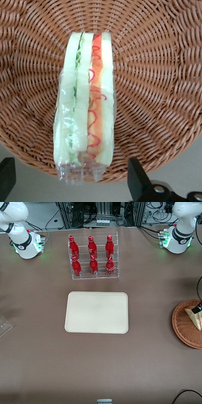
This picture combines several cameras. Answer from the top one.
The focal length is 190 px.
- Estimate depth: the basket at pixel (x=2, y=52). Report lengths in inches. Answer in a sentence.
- The estimated depth of the basket at pixel (x=2, y=52) from the camera is 9.1 in.
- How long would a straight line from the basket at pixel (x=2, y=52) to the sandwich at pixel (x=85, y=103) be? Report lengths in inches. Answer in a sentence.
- As the crow flies, the basket at pixel (x=2, y=52) to the sandwich at pixel (x=85, y=103) is 5.5 in.
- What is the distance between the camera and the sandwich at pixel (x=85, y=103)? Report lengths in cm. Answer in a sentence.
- The estimated depth of the sandwich at pixel (x=85, y=103) from the camera is 17.1 cm.
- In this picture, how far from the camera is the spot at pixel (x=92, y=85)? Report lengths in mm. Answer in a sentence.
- From the viewpoint of this photo, the spot at pixel (x=92, y=85) is 180 mm away.
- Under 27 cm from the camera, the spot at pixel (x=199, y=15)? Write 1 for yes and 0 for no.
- 1
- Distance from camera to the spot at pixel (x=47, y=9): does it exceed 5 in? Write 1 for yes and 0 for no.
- 1
